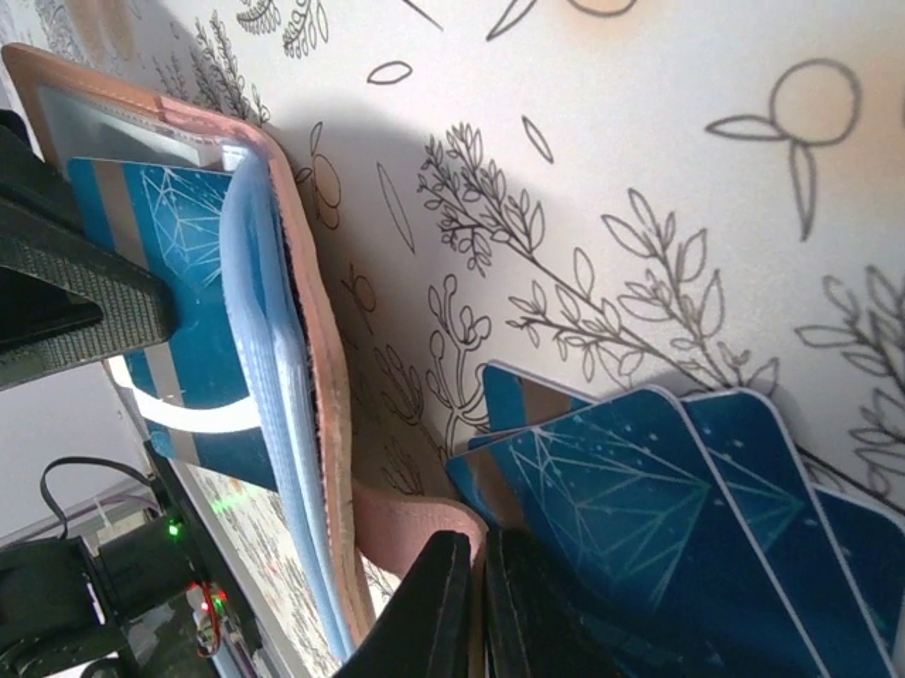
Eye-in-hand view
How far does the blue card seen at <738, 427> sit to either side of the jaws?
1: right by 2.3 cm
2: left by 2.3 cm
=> 1
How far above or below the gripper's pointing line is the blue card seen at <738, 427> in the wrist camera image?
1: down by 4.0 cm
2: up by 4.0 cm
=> 2
